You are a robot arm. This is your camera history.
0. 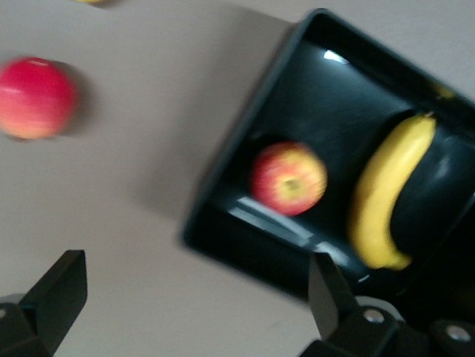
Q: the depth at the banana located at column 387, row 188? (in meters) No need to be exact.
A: 0.40
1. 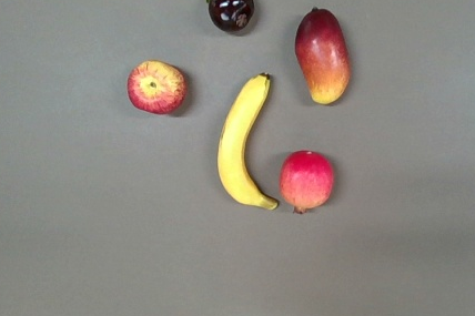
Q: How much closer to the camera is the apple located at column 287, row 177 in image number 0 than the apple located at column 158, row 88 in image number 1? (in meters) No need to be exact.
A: 0.19
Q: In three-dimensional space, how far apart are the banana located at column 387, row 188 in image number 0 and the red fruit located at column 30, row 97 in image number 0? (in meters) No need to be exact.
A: 0.37
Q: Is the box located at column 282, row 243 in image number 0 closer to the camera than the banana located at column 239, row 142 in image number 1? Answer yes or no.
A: Yes.
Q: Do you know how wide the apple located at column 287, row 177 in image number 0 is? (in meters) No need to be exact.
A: 0.07
